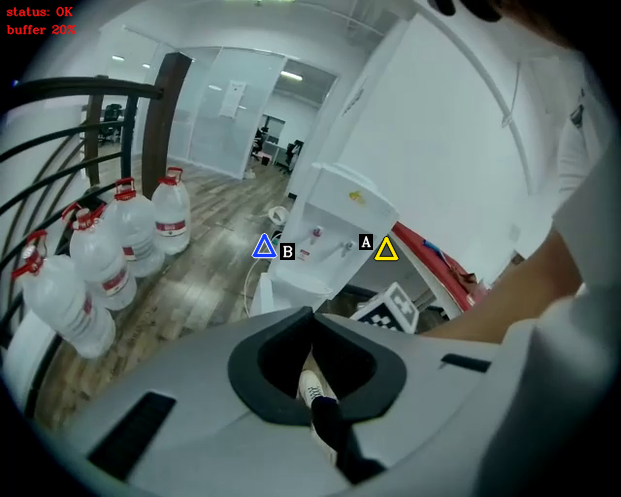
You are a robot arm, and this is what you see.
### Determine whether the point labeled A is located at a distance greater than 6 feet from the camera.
nope

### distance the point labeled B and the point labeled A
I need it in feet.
3.4 feet

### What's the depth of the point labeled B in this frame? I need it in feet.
4.4 feet

